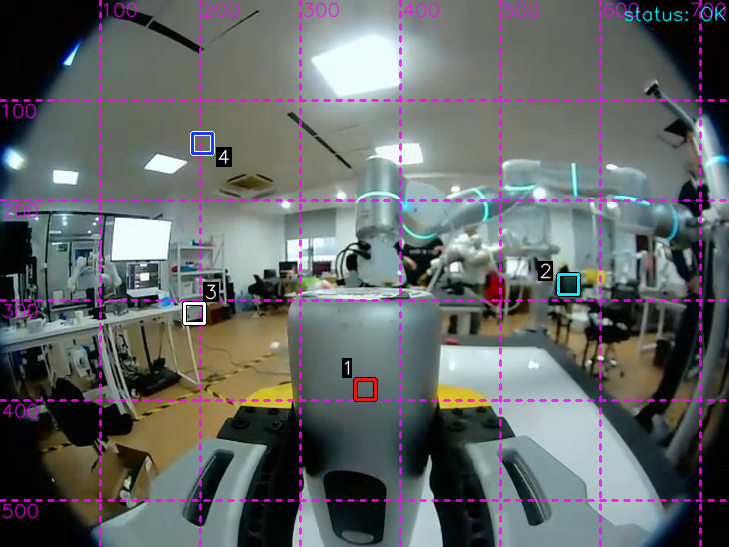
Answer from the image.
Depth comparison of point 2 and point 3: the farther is point 3.
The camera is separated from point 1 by 0.06 m.
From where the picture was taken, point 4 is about 2.08 m away.
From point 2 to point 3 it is 5.70 m.
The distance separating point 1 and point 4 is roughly 3.38 m.
